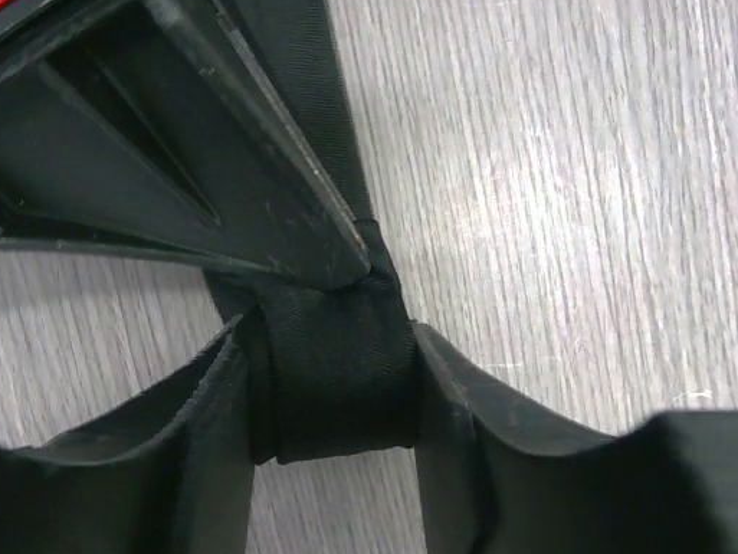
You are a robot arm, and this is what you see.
Identify the one closer to the camera: the spot at x=587, y=184 or the spot at x=144, y=220.
That's the spot at x=144, y=220.
How far off is the spot at x=655, y=194 from whoever took this picture?
Depth: 6.0 in.
If you measured from the camera, would the spot at x=663, y=156 or the spot at x=459, y=384 be closer?
The spot at x=459, y=384 is nearer the lens.
From this vantage point, how far off is the spot at x=527, y=22?
I'd say 5.7 in.
How far away from the viewer does the spot at x=550, y=288 sit?
The spot at x=550, y=288 sits about 6.1 in away.
